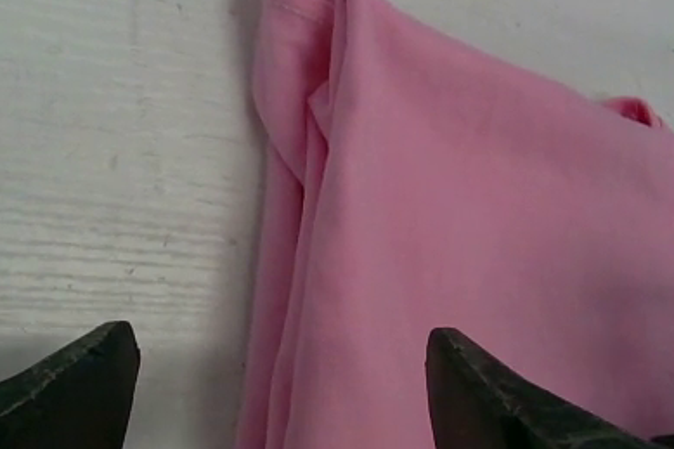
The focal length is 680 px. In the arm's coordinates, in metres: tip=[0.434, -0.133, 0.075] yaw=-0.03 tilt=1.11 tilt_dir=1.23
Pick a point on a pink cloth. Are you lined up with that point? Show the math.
Pink cloth: pixel (447, 188)
Spot straight below the gripper: (180, 346)
Offset right in the picture ≈ 0.088 m
Offset up in the picture ≈ 0.056 m
Picture right, in the arm's axes = (cos(yaw), sin(yaw)) = (cos(-0.03), sin(-0.03)) = (1.000, -0.030)
Picture up, in the arm's axes = (-sin(yaw), cos(yaw)) = (0.030, 1.000)
Move = offset right × picture right + offset up × picture up = 0.088 × (1.000, -0.030) + 0.056 × (0.030, 1.000) = (0.090, 0.053) m
Target = tip + move = (0.434, -0.133) + (0.090, 0.053) = (0.524, -0.080) m
Length of the move = √(0.090² + 0.053²) = 0.104 m
Lined up (within 0.02 m)? 0.104 ≥ 0.02, so no
